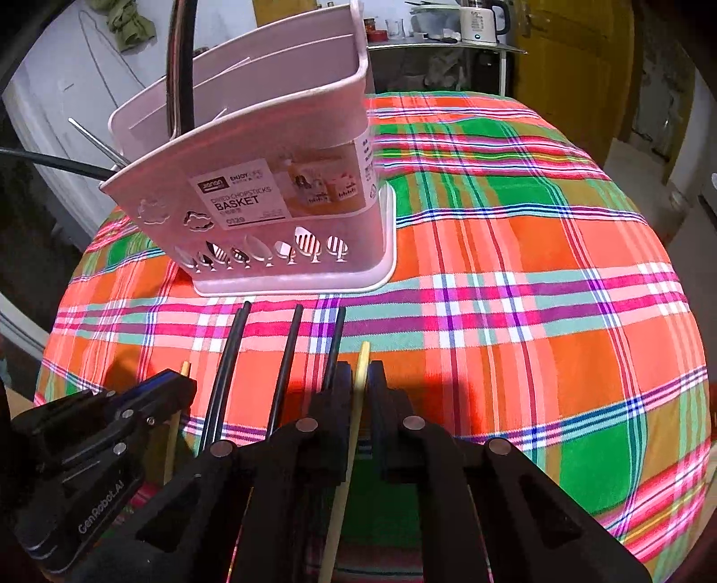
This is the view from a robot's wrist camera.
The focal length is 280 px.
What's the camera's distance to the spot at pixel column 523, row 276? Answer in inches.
5.2 inches.
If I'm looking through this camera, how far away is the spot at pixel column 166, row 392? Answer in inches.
4.4 inches.
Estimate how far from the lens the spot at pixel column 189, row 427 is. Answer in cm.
12.4 centimeters.
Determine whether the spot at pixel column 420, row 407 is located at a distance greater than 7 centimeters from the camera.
Yes.
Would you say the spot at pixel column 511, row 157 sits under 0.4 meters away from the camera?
Yes.
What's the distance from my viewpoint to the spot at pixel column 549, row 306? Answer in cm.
11.9 centimeters.
